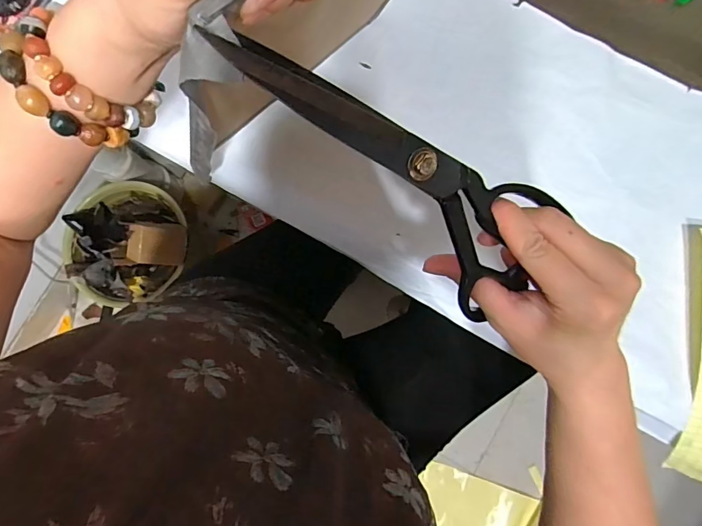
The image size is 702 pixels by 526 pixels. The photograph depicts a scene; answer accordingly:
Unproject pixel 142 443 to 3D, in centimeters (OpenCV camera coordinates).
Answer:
(-9.9, 8.5, 20.3)

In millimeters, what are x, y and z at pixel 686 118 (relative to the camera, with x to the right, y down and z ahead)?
(342, -149, 472)

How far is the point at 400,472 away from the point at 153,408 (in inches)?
6.97

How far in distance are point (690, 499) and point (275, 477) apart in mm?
1254

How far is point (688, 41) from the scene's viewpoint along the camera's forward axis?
0.478 m

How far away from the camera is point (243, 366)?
28.3 centimetres

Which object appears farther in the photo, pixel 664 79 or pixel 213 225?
pixel 213 225

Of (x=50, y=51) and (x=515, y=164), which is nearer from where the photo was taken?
(x=50, y=51)

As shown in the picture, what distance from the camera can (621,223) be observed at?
1.551 ft

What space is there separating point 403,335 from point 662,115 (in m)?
0.364

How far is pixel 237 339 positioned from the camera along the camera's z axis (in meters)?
0.298

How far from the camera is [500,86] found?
46.5 cm

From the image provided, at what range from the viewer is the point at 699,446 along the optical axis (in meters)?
0.470

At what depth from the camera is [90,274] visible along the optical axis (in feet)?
2.822

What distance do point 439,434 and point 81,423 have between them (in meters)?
0.455

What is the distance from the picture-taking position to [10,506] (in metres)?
0.153

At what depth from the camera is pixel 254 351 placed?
0.993 ft

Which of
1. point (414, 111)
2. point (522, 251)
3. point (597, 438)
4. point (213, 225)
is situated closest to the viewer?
point (522, 251)

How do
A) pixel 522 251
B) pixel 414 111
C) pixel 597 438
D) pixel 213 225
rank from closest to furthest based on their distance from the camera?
pixel 522 251 < pixel 597 438 < pixel 414 111 < pixel 213 225

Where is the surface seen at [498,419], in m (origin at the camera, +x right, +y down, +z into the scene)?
(0.359, 0.387, 1.124)

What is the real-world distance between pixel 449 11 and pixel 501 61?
3.24 inches

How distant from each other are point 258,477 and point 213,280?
0.395 m

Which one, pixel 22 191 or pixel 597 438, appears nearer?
pixel 22 191
